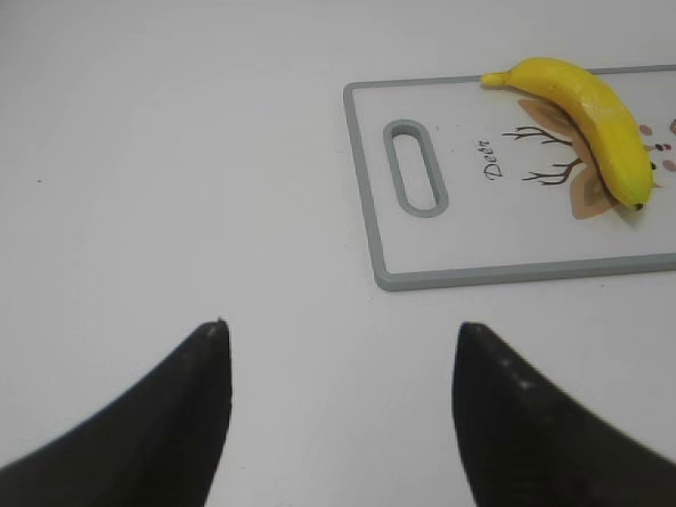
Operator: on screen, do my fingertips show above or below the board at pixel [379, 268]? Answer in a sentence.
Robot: In the photo, the fingertips are below the board at pixel [379, 268].
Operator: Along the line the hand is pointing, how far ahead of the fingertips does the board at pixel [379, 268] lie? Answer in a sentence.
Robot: The along-axis distance from the fingertips to the board at pixel [379, 268] works out to 25.9 centimeters.
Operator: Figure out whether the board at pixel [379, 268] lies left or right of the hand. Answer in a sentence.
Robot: To grasp the board at pixel [379, 268], the jaws have to slide right.
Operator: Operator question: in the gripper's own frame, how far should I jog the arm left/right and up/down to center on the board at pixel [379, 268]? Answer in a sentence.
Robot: The alignment correction needed for the board at pixel [379, 268] in the gripper frame is 3.0 centimeters to the right and 10.1 centimeters down.
